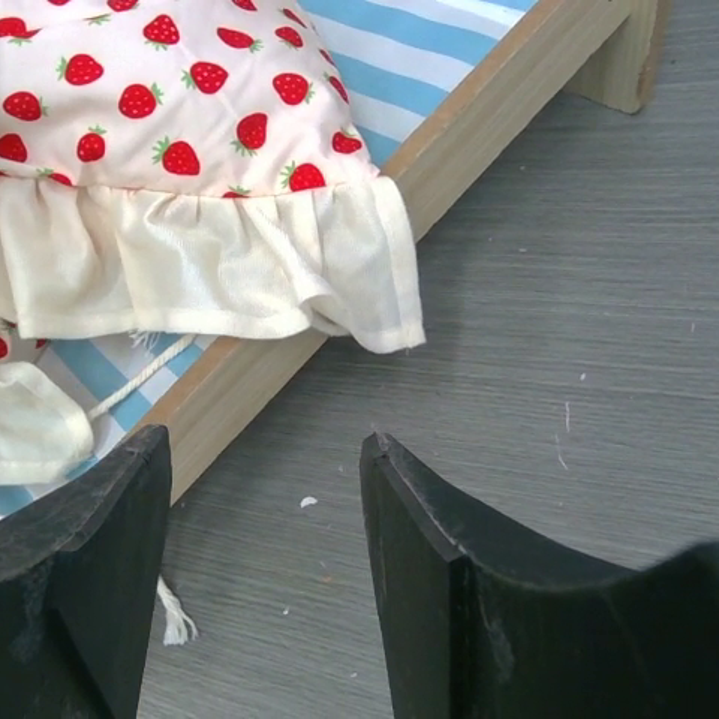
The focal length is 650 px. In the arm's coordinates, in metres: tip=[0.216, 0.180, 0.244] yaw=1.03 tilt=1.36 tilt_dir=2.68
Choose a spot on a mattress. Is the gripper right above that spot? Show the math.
Mattress: at (409, 45)
Going straight down, the gripper lands at: (425, 589)
Offset right in the image ≈ 0.040 m (as if seen from straight overhead; perspective puts the point's pixel left of the landing spot)
Offset up in the image ≈ 0.290 m
Image right, in the arm's axes = (cos(yaw), sin(yaw)) = (cos(1.03), sin(1.03)) = (0.515, 0.857)
Image up, in the arm's axes = (-sin(yaw), cos(yaw)) = (-0.857, 0.515)
Move = offset right * image right + offset up * image up = 0.040 * (0.515, 0.857) + 0.290 * (-0.857, 0.515) = (-0.228, 0.184) m
Goal = tip + move = (0.216, 0.180) + (-0.228, 0.184) = (-0.012, 0.364) m
Distance to move = sqrt((-0.228)^2 + 0.184^2) = 0.293 m
Lined up (within 0.02 m)? 0.293 >= 0.02, so no
